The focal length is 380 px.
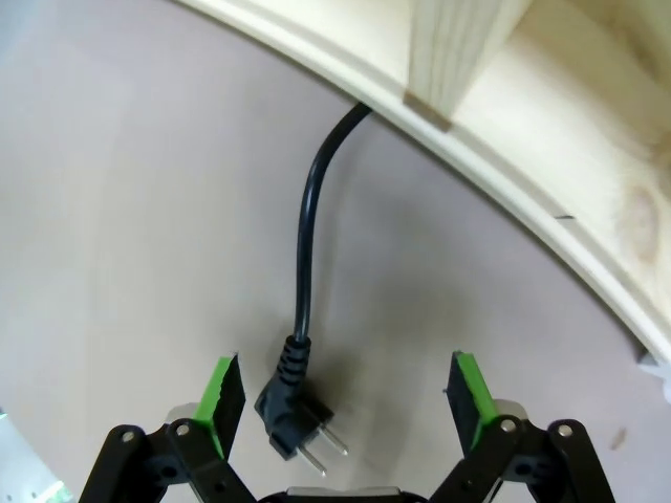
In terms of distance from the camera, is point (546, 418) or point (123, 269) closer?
point (546, 418)

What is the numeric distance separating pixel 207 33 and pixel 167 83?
0.04 m

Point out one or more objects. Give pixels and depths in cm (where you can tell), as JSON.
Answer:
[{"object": "small black plug", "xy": [294, 416], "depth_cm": 17.7}, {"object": "cable", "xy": [304, 216]}]

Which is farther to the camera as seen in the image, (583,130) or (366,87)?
(366,87)

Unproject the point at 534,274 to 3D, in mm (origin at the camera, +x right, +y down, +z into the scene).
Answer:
(104, 7, 182)

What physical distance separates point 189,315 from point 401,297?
122 mm

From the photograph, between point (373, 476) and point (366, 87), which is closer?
point (366, 87)

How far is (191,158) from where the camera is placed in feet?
0.68

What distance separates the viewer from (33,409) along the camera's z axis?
0.25 metres

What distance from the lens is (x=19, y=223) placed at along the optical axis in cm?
23.4

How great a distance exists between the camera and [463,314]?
189 mm

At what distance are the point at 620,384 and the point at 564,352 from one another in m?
0.05

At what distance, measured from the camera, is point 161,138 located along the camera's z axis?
208 mm

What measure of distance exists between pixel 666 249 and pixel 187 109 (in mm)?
253

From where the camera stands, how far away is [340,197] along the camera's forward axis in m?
0.20

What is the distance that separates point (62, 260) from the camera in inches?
8.93

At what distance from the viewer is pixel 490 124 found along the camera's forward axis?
4.65 inches

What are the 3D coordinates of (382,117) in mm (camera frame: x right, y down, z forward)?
(24, -74, 189)
